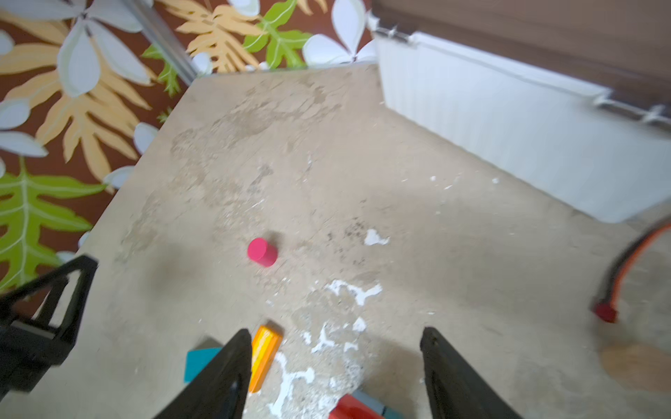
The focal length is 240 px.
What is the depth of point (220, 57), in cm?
60.6
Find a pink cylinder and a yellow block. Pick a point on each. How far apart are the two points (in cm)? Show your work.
Pink cylinder: pixel (262, 252), depth ≈ 30.6 cm
Yellow block: pixel (266, 342), depth ≈ 27.1 cm
Offset across the image ≈ 9.3 cm
Depth offset = 30.6 − 27.1 = 3.5 cm
Total distance = √(offset across the image² + depth offset²) = √(9.3² + 3.5²) = 9.9 cm
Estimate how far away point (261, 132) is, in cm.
45.9
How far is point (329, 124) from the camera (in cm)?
41.6
